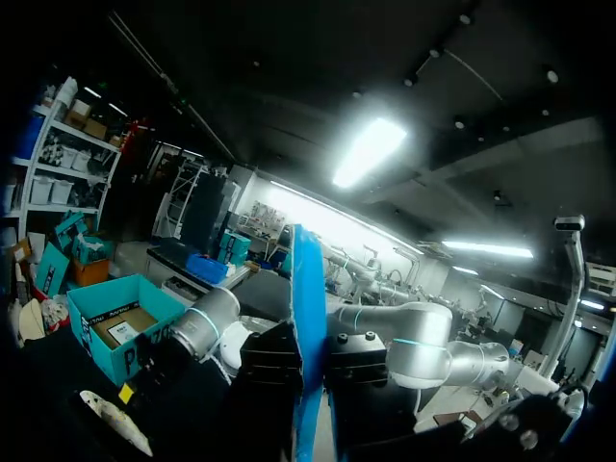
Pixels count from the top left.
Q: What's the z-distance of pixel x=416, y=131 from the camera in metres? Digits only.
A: 1.98
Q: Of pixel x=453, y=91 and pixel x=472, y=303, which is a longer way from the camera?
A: pixel x=472, y=303
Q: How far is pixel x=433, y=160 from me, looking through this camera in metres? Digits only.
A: 2.22
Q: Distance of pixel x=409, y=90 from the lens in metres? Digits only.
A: 1.43
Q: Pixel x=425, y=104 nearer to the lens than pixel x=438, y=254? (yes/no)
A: yes
